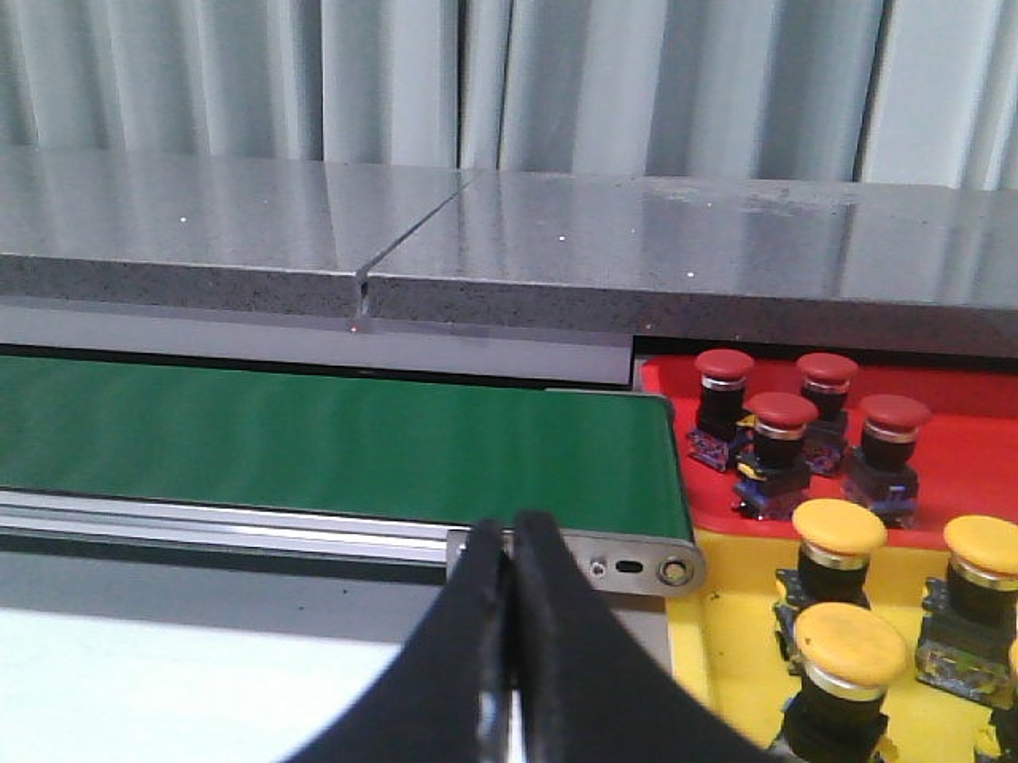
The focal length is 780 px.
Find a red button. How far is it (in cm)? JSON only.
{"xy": [719, 364], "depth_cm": 51.1}
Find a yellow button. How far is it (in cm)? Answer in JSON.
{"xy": [853, 644], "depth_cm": 28.0}
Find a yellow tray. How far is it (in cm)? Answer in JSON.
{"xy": [726, 658], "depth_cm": 37.3}
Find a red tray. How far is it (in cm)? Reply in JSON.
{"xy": [966, 452], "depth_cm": 56.4}
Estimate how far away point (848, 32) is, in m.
1.143
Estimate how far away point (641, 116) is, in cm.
123.2
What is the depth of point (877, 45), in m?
1.153
